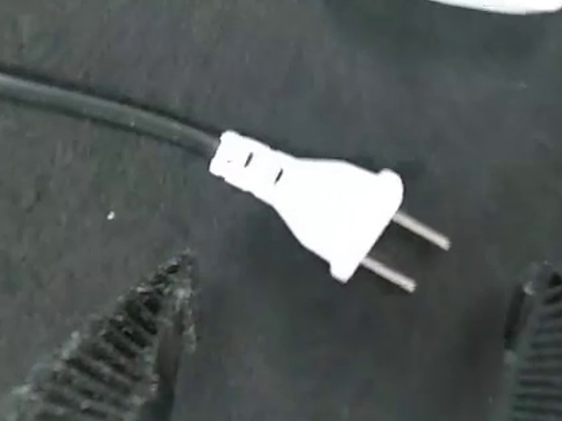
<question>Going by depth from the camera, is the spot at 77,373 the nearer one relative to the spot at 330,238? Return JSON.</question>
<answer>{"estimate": true}</answer>
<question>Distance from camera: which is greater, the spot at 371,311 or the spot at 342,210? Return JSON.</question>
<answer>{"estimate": "spot at 371,311"}</answer>
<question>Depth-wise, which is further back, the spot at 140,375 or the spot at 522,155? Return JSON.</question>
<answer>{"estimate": "spot at 522,155"}</answer>
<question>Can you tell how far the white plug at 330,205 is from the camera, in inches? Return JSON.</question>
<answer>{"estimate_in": 4.8}</answer>
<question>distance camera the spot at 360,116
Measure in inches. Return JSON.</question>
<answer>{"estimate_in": 5.1}</answer>
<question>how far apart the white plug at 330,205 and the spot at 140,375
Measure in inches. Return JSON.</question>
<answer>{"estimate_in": 2.0}</answer>
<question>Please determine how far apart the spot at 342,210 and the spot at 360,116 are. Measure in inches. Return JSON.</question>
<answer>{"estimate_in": 0.9}</answer>
